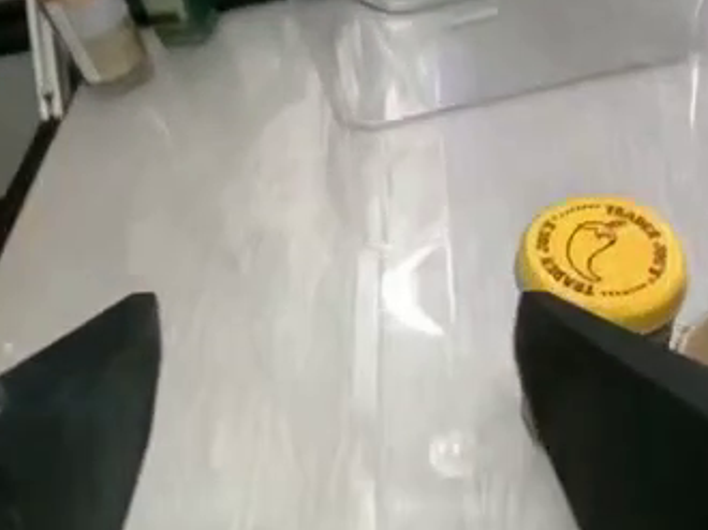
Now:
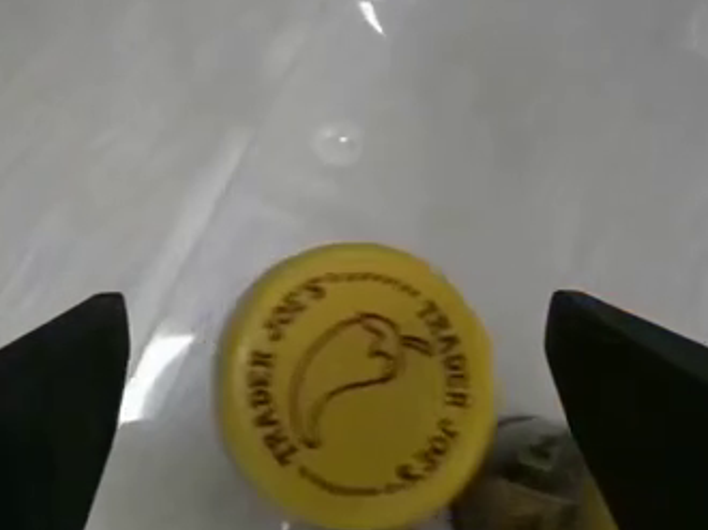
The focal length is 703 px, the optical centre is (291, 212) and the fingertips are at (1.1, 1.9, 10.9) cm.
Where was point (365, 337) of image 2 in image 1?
[589, 232]
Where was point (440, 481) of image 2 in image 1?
[672, 268]
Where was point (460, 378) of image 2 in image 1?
[647, 226]
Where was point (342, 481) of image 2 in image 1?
[625, 287]
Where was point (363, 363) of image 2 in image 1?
[597, 241]
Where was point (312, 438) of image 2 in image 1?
[596, 278]
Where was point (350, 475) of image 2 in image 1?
[627, 283]
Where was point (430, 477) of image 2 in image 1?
[666, 268]
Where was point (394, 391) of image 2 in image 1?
[620, 244]
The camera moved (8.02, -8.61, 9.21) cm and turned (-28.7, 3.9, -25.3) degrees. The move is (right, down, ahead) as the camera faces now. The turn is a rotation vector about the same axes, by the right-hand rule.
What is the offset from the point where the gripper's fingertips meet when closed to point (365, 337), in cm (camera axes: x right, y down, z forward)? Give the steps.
In image 1: (589, 232)
Lens distortion: small
Without the rotation = (589, 232) rotated by (28.7, -3.9, 25.3) degrees = (594, 0)
Parallax in y = 0 - 337 = -337 px
Pixels from centre = 0 - 212 = -212 px
Depth = (focal length * move down - pixels from centre * move ahead) / parallax = (703 * (-8.61) - (-212) * 9.21) / (-337) = (-6052.83 - (-1952.52)) / (-337) = -4100.31 / (-337) = 12.2 cm
Right of the camera = (x - centre x) * depth / focal length = (365 - 291) * 12.2 / 703 = 1.3 cm
Down from the camera = (y - centre y) * depth / focal length = (337 - 212) * 12.2 / 703 = 2.2 cm
From the fingertips = (right, down, depth) - fingertips = (1.3, 2.2, 12.2) - (1.1, 1.9, 10.9) = (0.2, 0.3, 1.3) cm
Between the fingers? maybe
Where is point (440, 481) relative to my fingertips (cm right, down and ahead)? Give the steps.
In image 1: (672, 268)
Lens distortion: small
Without the rotation = (672, 268) rotated by (28.7, -3.9, 25.3) degrees = (640, 70)
Parallax in y = 70 - 481 = -411 px
Pixels from centre = 70 - 212 = -142 px
Depth = (focal length * move down - pixels from centre * move ahead) / parallax = (703 * (-8.61) - (-142) * 9.21) / (-411) = (-6052.83 - (-1307.82)) / (-411) = -4745.01 / (-411) = 11.5 cm
Right of the camera = (x - centre x) * depth / focal length = (440 - 291) * 11.5 / 703 = 2.4 cm
Down from the camera = (y - centre y) * depth / focal length = (481 - 212) * 11.5 / 703 = 4.4 cm
From the fingertips = (right, down, depth) - fingertips = (2.4, 4.4, 11.5) - (1.1, 1.9, 10.9) = (1.3, 2.5, 0.6) cm
Between the fingers? no
